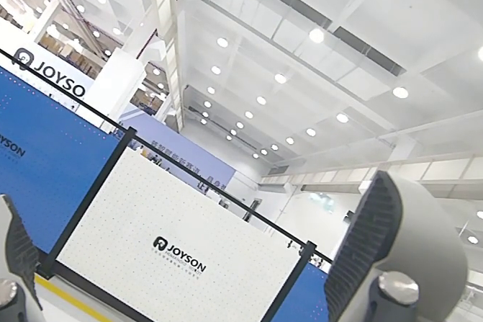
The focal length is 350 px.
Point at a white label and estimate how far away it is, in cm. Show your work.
Location: (162, 247)
Opposite edges: (92, 202), (266, 309)
Size in pixels = √((266 - 92)² + (309 - 202)²) = 204 px
Real size ≈ 135.3 cm
Depth = focal length × real size / size in pixels = 350 × 135.3 / 204 = 232.1 cm
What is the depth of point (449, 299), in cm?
7.9
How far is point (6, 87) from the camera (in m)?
2.296
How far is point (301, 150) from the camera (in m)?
7.339
